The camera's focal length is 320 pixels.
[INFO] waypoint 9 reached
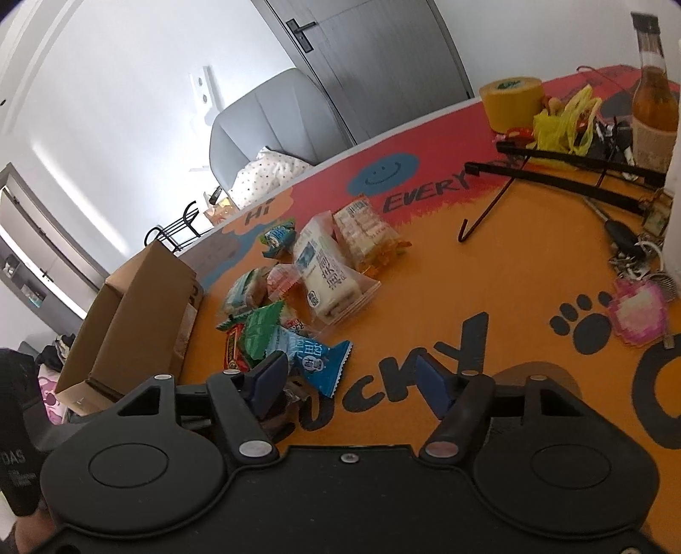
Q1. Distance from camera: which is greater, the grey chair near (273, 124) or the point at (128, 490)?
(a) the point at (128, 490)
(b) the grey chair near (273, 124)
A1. (b)

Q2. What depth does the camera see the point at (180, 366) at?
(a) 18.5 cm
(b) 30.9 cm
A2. (b)

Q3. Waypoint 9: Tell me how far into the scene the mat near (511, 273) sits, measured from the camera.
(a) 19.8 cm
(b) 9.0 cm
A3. (a)

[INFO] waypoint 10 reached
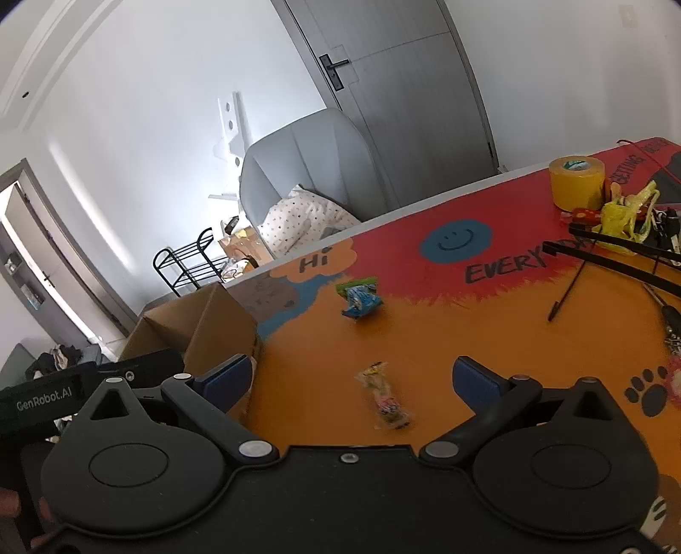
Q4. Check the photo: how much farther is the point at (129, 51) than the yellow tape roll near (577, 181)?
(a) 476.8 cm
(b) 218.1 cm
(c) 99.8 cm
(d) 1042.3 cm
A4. (c)

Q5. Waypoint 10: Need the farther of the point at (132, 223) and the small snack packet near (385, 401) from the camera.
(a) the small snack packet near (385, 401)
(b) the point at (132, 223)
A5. (b)

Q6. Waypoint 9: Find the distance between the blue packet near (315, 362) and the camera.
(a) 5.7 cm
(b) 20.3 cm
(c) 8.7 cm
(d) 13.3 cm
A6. (b)

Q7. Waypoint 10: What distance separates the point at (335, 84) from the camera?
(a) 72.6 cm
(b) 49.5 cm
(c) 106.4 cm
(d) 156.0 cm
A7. (d)

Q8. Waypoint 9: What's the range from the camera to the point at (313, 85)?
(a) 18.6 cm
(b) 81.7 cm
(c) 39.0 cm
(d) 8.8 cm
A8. (b)

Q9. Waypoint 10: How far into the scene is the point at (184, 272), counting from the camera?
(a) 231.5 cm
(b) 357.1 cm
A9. (a)

